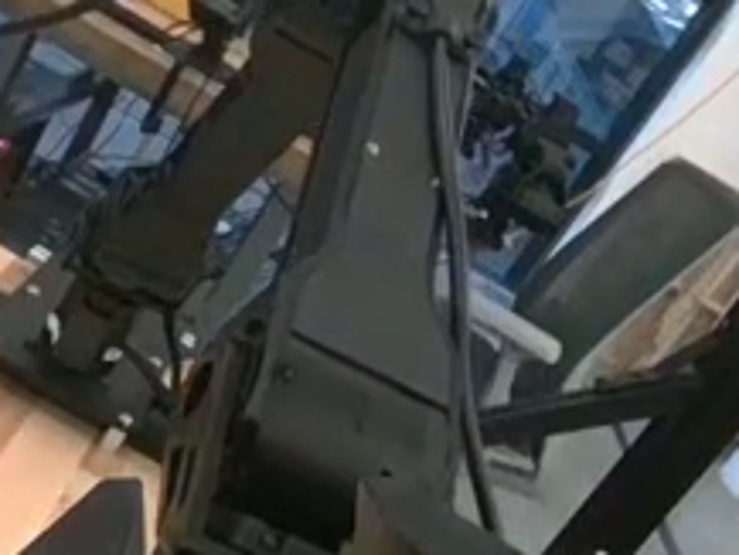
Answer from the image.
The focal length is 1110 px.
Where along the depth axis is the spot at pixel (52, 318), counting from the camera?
about 0.74 m

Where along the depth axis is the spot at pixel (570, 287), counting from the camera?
about 2.27 m

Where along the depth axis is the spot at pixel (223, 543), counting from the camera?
about 0.28 m

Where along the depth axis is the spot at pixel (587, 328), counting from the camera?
about 2.14 m

